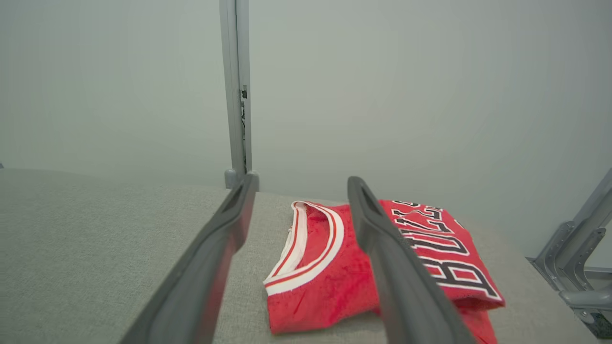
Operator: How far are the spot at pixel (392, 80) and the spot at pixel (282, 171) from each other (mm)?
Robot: Around 399 millimetres.
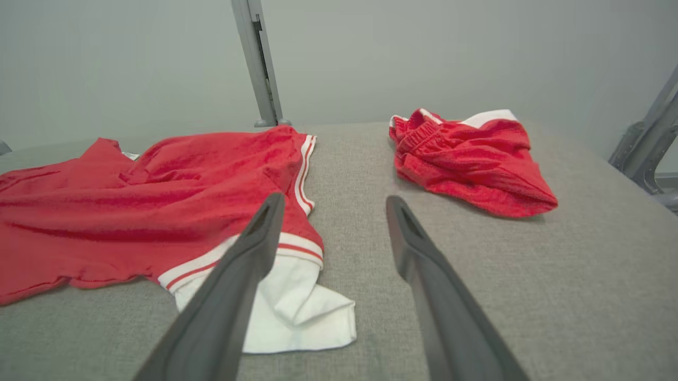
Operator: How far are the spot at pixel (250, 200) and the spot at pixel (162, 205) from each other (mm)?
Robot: Around 111 millimetres.
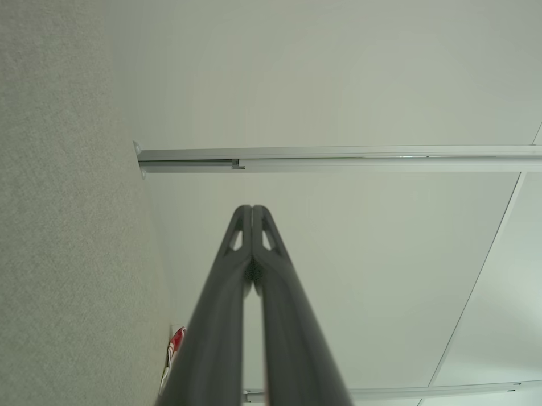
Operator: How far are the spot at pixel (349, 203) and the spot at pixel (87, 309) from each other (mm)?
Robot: Around 669 millimetres.
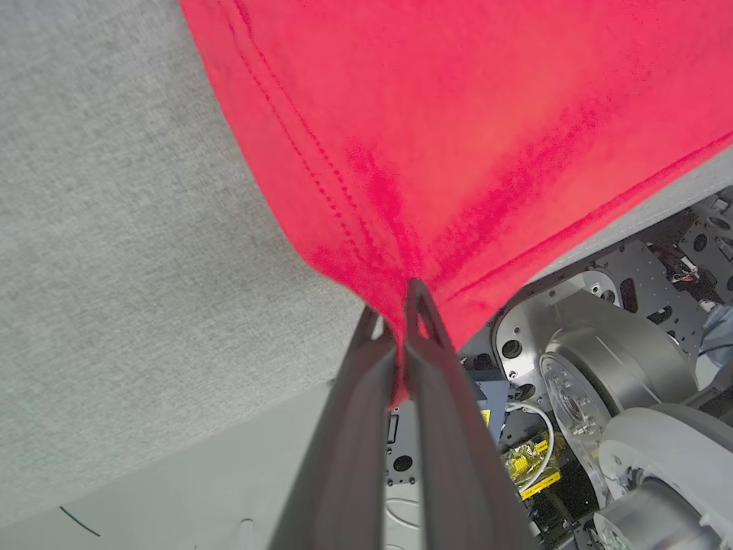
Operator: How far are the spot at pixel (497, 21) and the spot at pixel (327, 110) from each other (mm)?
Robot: Around 75 millimetres.
